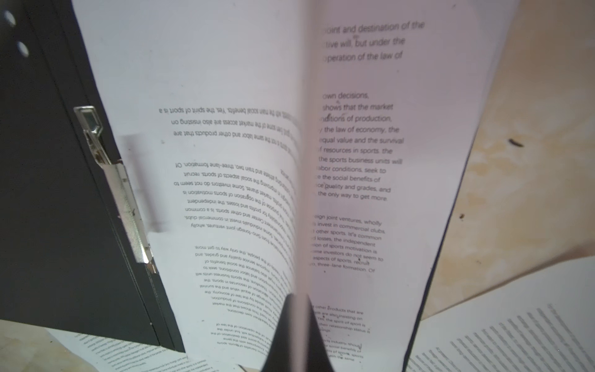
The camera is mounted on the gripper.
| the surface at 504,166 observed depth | 12 cm |
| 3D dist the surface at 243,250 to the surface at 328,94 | 12 cm |
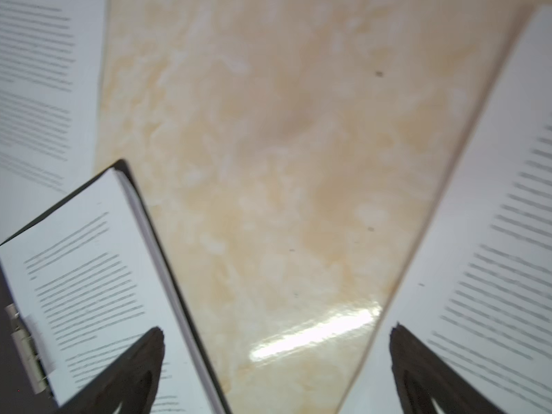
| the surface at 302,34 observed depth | 16 cm |
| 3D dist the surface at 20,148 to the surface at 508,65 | 43 cm |
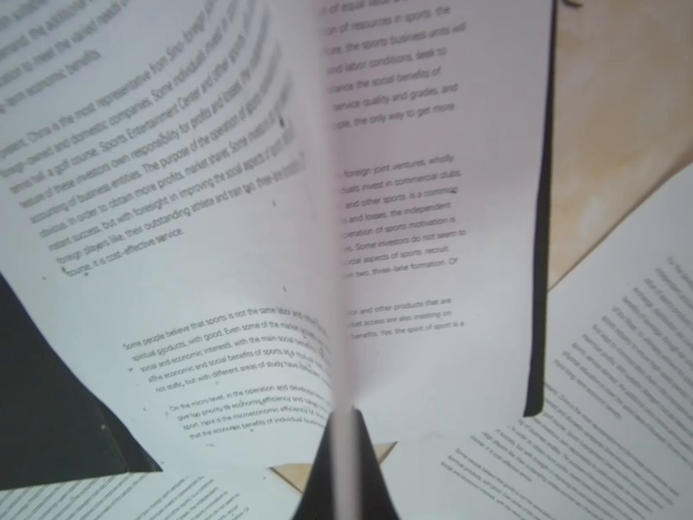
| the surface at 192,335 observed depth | 14 cm |
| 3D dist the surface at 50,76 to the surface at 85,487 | 23 cm |
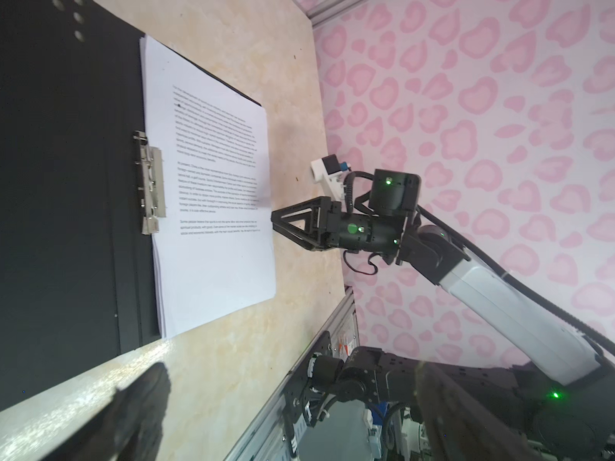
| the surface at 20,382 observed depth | 17 cm |
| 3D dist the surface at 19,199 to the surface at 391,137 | 71 cm |
